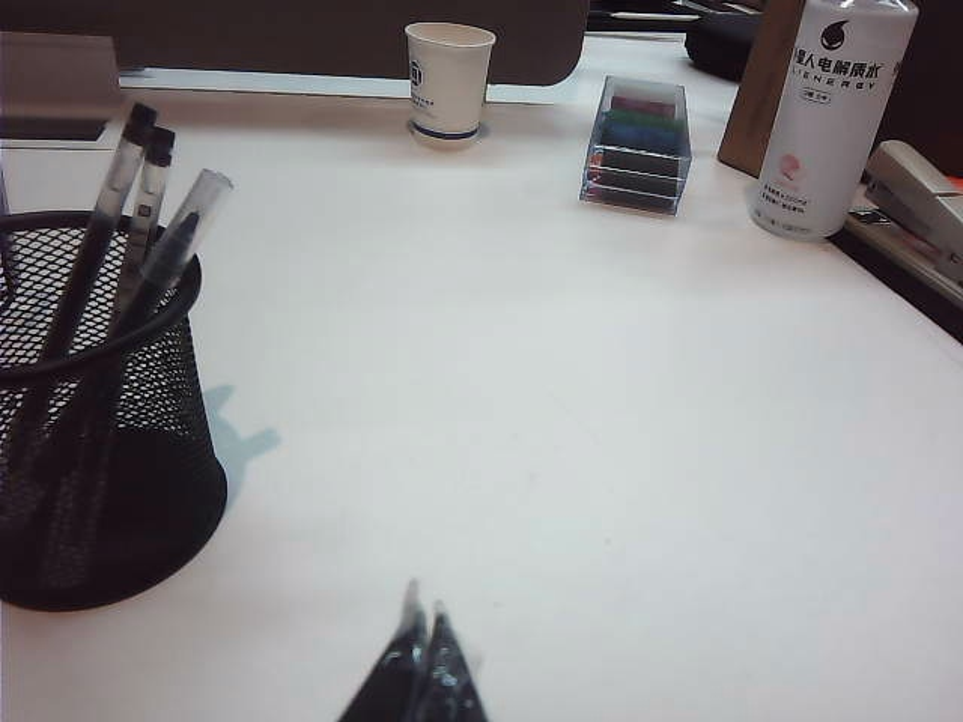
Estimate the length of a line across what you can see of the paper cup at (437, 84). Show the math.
Actual span ≈ 6.0 cm
Endpoints: (411, 84), (485, 84)
Apparent span = 485 - 411 = 74 px
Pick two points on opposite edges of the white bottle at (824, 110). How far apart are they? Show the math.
Actual span ≈ 6.3 cm
Endpoints: (782, 97), (877, 128)
Apparent span = sqrt((877 - 782)^2 + (128 - 97)^2) = 100 px
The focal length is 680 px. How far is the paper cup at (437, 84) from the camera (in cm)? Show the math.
Depth = focal length * actual span / apparent span = 680 * 6.0 / 74 = 55.1 cm
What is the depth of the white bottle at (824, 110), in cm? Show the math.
Depth = focal length * actual span / apparent span = 680 * 6.3 / 100 = 42.8 cm
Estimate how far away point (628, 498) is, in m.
0.28
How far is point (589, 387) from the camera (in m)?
0.34
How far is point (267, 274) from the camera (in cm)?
39.4
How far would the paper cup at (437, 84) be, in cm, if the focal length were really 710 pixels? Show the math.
Depth = focal length * actual span / apparent span = 710 * 6.0 / 74 = 57.6 cm
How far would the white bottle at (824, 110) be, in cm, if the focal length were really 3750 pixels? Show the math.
Depth = focal length * actual span / apparent span = 3750 * 6.3 / 100 = 236.2 cm
